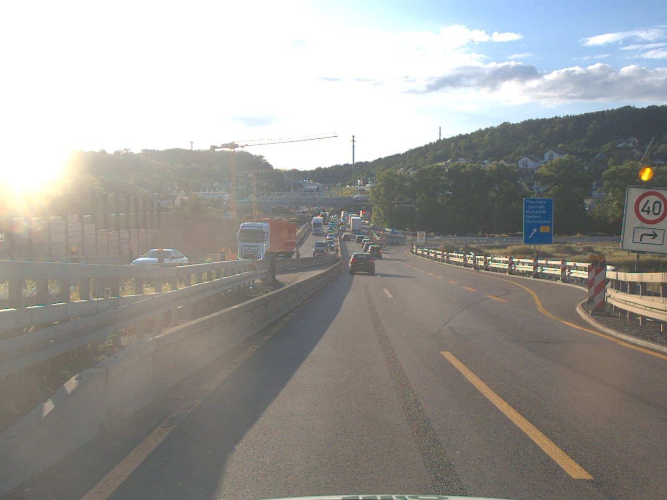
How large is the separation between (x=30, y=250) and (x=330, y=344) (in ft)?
125

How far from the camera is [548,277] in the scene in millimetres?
41484

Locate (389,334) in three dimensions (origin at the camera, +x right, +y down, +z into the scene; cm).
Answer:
(111, 158, 1321)

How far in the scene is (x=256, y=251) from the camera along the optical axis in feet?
214

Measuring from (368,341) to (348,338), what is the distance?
0.56 metres

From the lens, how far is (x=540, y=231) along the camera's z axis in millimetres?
45337

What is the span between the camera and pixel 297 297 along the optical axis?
1863cm

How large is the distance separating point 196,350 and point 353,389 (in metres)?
2.13

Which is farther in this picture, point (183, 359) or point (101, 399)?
point (183, 359)

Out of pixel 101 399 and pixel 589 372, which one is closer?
pixel 101 399

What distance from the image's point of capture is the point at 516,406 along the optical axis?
22.8 ft

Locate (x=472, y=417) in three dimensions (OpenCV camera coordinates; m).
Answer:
(1.34, 1.53, 6.42)

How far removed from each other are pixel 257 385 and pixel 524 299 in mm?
18081

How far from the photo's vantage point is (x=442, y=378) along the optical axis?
8594mm

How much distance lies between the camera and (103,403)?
5647 millimetres

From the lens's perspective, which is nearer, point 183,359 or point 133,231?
point 183,359

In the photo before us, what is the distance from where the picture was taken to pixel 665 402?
23.6 ft

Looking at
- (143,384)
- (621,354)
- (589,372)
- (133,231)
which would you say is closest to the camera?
(143,384)

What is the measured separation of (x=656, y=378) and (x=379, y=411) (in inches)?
169

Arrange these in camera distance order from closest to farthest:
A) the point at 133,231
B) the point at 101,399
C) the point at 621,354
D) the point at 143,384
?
the point at 101,399
the point at 143,384
the point at 621,354
the point at 133,231

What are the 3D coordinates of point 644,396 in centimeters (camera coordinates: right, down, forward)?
(352, 158, 749)

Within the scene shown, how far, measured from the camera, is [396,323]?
15.2 meters

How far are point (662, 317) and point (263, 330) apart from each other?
761 centimetres
